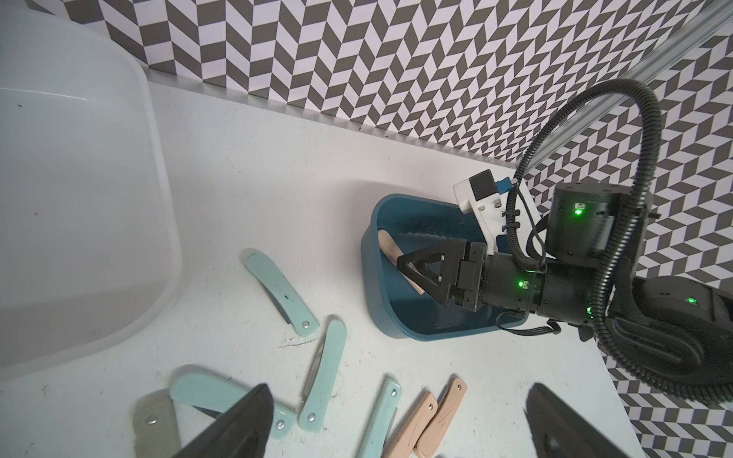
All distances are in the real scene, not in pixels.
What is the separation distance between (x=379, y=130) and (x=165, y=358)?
0.422 m

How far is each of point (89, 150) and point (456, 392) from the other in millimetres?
438

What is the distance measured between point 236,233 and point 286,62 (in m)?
0.221

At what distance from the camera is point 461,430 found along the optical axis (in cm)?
31.4

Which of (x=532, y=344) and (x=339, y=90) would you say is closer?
(x=339, y=90)

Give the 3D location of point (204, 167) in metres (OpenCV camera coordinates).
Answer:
(-0.198, -0.078, 0.275)

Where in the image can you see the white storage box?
(79,158)

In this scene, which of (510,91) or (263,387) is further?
(510,91)

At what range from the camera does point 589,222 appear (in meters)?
0.209

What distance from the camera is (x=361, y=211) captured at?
1.199 ft

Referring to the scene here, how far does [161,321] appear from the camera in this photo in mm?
210

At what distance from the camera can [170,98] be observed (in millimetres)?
283

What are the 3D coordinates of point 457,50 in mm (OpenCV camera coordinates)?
(104, -272, 382)

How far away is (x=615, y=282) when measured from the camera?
0.669 feet

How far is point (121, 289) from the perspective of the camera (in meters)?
0.204

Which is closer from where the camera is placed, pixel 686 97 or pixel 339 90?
pixel 339 90

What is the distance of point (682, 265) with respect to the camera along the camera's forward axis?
1.649 feet

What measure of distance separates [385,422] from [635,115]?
740 millimetres
